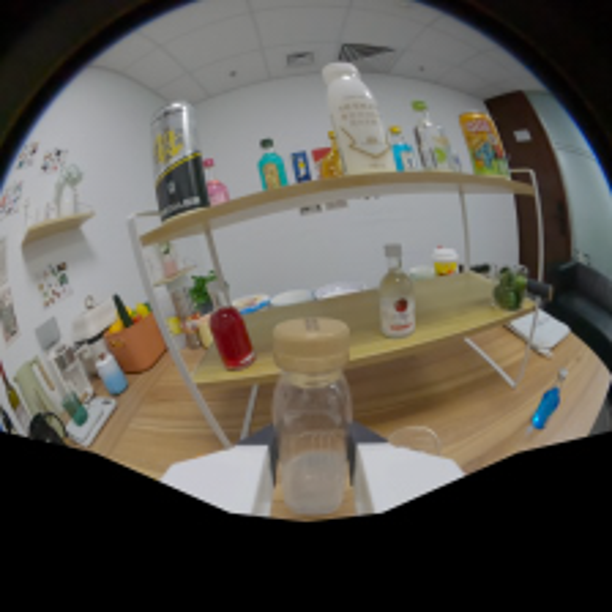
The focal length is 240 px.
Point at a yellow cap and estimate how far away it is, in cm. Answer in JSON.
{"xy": [312, 345], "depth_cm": 9.3}
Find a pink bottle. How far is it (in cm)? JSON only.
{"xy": [217, 192], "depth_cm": 28.8}
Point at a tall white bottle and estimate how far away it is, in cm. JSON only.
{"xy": [359, 129], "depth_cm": 16.6}
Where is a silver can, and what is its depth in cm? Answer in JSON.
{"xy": [176, 157], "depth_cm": 16.8}
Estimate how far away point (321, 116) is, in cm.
158.3
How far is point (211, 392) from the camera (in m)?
0.475
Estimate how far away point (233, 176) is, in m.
1.770
